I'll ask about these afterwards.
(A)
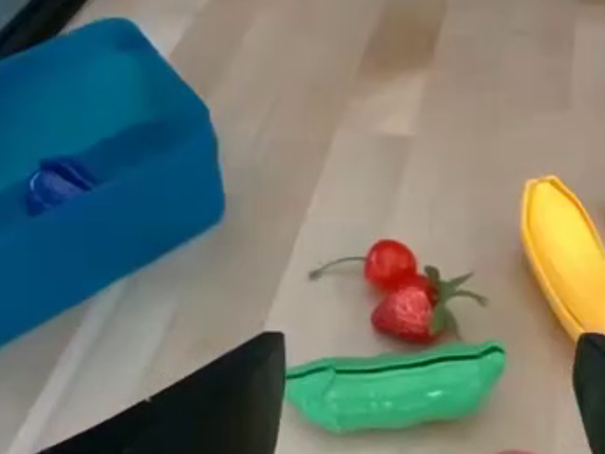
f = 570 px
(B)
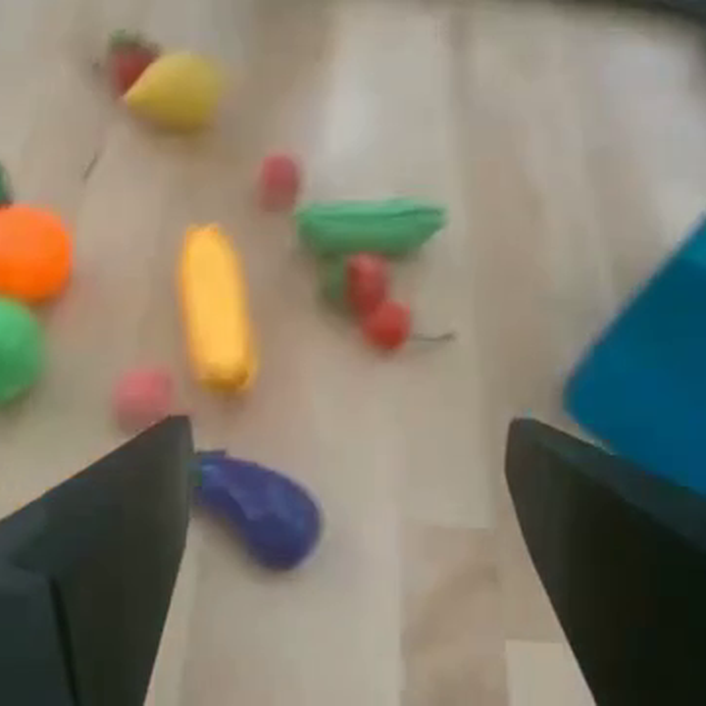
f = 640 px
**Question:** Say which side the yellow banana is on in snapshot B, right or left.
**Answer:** left

